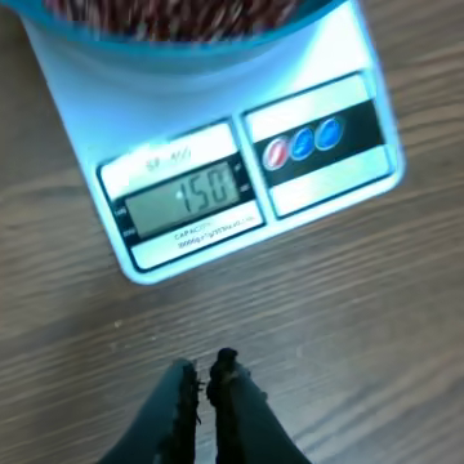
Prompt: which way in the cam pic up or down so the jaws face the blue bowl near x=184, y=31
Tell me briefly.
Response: Up, in the image.

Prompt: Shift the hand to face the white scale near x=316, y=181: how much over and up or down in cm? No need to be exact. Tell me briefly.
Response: Jog 5 cm right and 0 cm up.

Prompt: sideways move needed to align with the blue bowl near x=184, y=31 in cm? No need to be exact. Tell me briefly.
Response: 1 cm left to line up with the blue bowl near x=184, y=31.

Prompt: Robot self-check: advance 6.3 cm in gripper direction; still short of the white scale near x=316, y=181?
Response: yes

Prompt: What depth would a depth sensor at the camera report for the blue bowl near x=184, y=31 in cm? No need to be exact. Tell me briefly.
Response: Its depth is about 16 cm.

